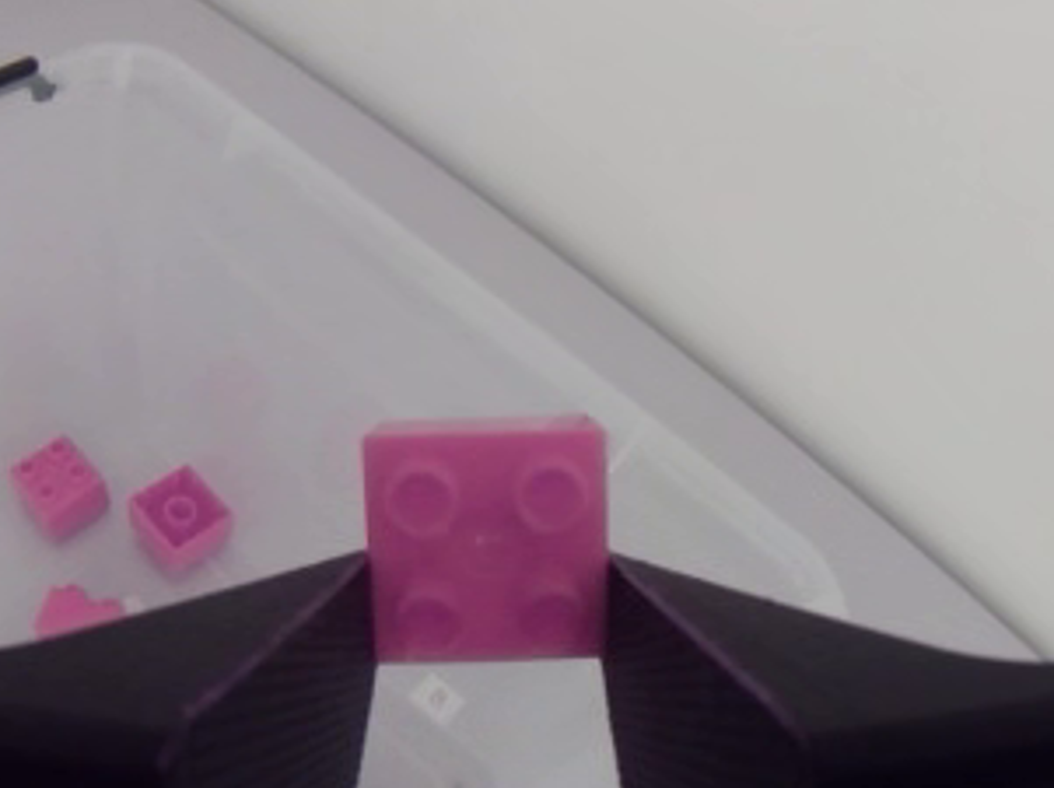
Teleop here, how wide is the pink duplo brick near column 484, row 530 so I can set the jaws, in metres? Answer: around 0.029 metres
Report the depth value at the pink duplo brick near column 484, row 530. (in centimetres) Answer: around 9.4 centimetres
